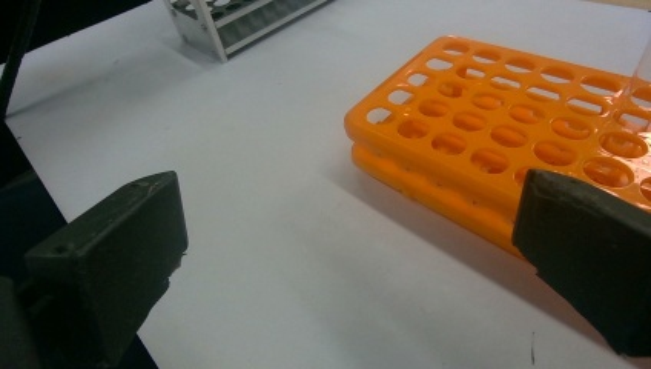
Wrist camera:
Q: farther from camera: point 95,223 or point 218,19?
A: Point 218,19.
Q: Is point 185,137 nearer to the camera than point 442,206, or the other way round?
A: Point 442,206.
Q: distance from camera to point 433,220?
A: Roughly 20.5 centimetres.
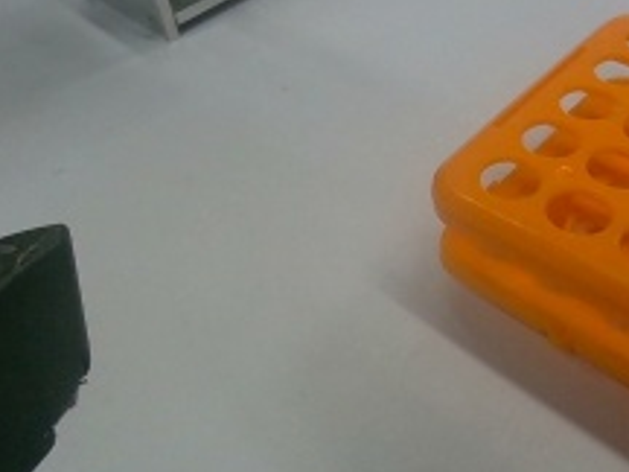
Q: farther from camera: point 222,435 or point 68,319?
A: Point 222,435.
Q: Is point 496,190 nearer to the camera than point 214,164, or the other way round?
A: Point 496,190.
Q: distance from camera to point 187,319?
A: Roughly 22.7 centimetres.
